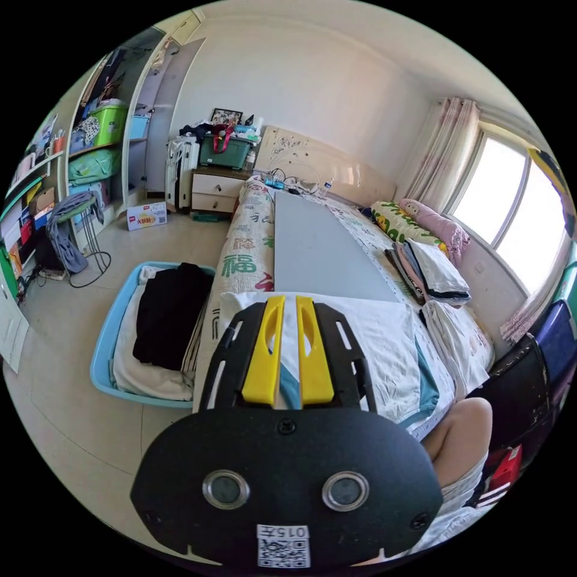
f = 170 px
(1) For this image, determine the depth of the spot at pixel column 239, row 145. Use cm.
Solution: 121.3
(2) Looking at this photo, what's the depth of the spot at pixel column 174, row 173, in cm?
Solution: 111.9
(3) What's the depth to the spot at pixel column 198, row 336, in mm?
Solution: 479
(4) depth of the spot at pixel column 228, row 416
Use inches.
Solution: 1.8
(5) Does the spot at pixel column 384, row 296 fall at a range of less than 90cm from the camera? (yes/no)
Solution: yes
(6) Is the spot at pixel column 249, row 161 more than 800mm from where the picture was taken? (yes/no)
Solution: yes
